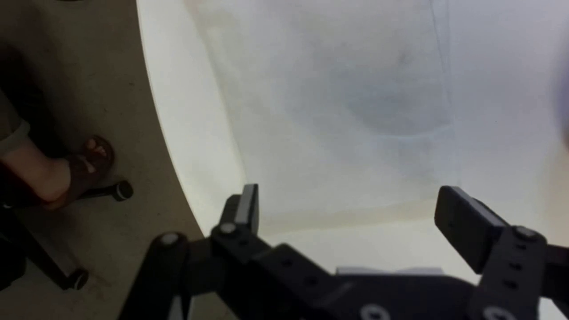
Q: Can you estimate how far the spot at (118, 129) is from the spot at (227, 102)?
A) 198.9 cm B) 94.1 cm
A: B
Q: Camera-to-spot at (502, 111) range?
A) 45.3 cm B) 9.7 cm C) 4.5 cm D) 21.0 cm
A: D
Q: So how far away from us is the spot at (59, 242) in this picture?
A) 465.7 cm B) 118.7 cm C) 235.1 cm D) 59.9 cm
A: B
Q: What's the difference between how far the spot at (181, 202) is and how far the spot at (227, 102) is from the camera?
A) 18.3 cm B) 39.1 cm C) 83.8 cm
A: C
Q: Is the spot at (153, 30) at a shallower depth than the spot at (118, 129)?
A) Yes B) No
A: A
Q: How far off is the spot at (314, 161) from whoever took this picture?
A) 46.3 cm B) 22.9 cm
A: B
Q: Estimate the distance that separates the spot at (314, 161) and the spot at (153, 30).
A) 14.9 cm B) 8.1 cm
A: A
